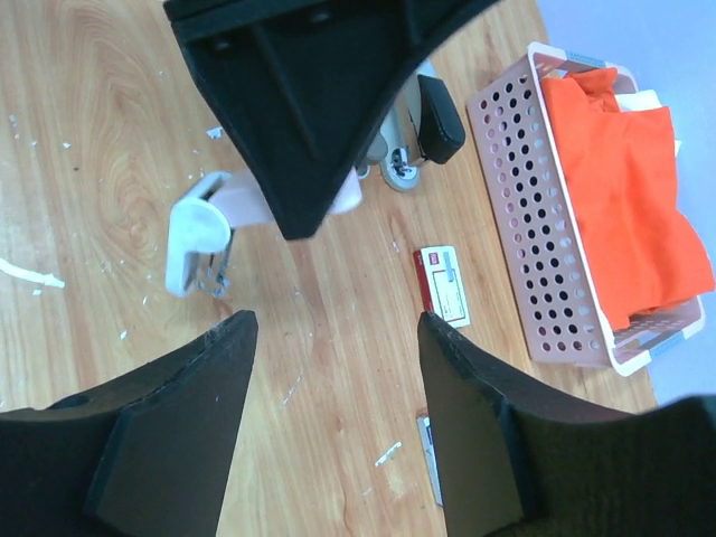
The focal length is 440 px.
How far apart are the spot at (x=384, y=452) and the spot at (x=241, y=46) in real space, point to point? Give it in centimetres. Around 28 centimetres, point to point.
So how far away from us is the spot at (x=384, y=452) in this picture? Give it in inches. Around 12 inches.
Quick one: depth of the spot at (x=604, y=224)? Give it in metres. Depth: 0.40 metres.
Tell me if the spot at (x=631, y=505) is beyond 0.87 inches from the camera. Yes.
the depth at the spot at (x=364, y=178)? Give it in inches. It's about 14 inches away.
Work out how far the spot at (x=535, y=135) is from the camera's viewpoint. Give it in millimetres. Estimated at 377 millimetres.
